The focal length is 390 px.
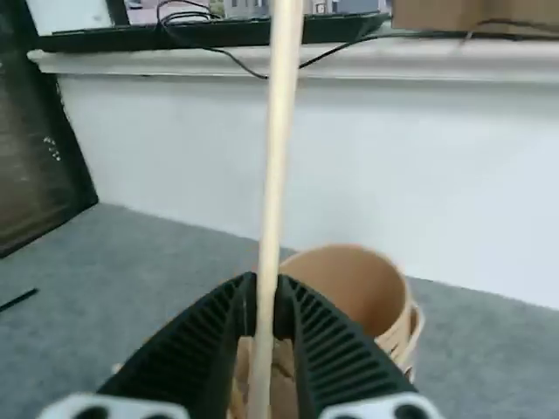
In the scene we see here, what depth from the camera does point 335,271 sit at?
0.222 meters

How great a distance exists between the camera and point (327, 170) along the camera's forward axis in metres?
0.449

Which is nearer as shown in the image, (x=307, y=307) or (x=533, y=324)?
(x=307, y=307)

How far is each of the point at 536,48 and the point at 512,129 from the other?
0.078m

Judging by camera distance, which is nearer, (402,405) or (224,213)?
(402,405)

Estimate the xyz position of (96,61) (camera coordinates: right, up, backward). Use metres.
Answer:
(-0.250, 0.191, -0.510)

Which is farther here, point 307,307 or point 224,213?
point 224,213

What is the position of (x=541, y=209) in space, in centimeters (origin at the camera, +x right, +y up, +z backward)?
(22.9, 0.0, -35.9)

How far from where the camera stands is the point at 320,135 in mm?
432

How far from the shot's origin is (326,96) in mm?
406

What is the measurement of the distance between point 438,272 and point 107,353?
1.198ft

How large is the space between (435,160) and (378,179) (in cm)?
6.3

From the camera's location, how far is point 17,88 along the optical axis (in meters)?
0.569

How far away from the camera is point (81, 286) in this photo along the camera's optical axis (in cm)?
50.7

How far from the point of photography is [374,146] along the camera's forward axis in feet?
1.340

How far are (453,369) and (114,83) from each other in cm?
53.9

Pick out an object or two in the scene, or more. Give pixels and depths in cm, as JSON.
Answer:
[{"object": "white wall", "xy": [419, 175], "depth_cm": 40.0}, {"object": "top cup", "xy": [349, 288], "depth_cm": 22.7}]

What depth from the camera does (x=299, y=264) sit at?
0.698 ft
